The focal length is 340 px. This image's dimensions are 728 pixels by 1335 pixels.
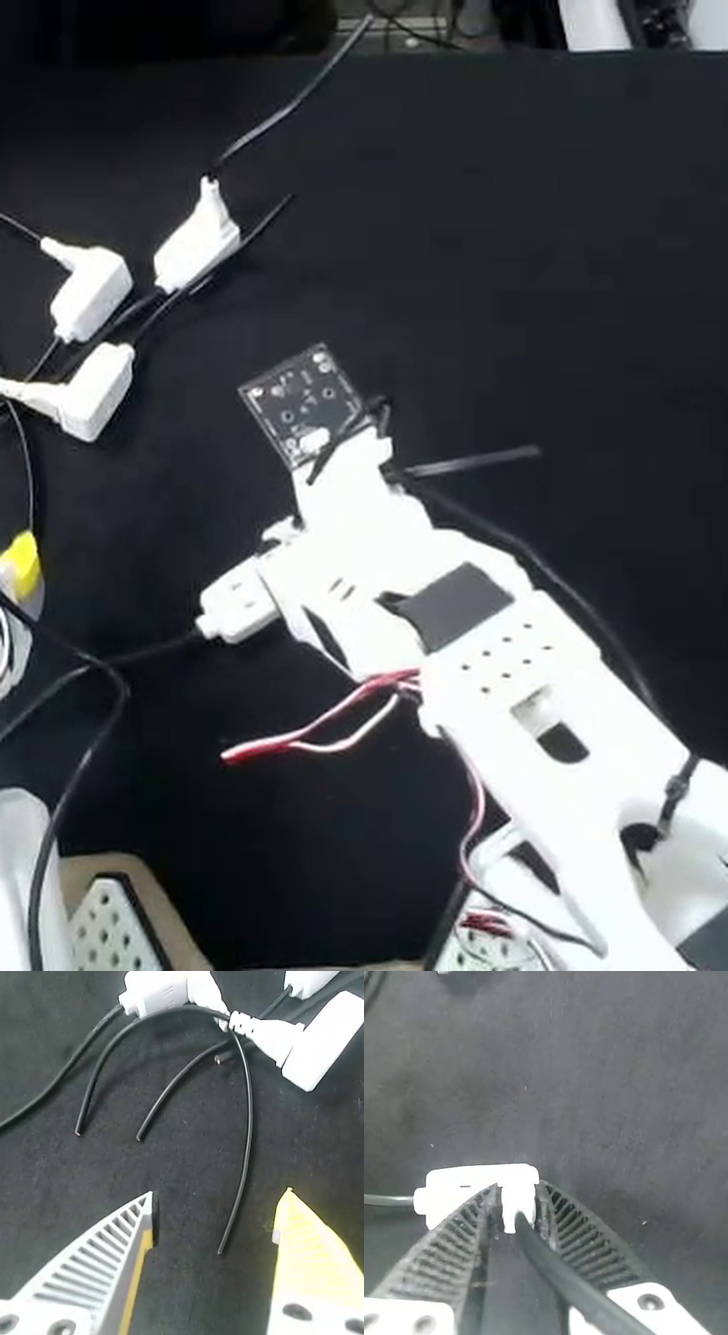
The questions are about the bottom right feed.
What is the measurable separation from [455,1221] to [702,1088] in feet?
0.461

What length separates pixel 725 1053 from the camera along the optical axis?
7.11 inches

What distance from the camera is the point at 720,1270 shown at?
0.540 feet

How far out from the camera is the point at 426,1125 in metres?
0.179

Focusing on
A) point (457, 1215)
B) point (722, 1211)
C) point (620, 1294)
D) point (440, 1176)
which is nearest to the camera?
point (620, 1294)

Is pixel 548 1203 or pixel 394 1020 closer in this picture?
pixel 548 1203

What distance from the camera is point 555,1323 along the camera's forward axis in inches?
6.39

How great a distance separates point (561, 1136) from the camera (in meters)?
0.176

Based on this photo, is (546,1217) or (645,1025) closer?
(546,1217)

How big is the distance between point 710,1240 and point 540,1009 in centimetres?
14.7

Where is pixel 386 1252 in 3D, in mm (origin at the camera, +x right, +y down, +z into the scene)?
(-78, 49, 170)

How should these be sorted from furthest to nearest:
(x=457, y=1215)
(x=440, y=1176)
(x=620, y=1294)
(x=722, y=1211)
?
(x=722, y=1211)
(x=440, y=1176)
(x=457, y=1215)
(x=620, y=1294)

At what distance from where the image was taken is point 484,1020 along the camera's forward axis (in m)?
0.186

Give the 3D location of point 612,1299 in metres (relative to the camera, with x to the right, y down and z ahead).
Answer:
(0.015, 0.033, 0.080)

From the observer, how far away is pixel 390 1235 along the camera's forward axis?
17.1 centimetres

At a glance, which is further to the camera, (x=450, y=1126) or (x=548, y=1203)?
(x=450, y=1126)

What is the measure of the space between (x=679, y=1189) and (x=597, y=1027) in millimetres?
95

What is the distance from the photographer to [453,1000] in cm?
18.9

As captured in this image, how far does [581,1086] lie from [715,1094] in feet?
0.224

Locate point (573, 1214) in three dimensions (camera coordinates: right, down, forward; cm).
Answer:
(0.9, 2.0, 11.2)

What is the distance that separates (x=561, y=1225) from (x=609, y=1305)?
0.038 m

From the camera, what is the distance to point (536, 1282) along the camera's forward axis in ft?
0.543

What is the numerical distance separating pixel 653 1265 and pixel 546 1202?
7.7 cm
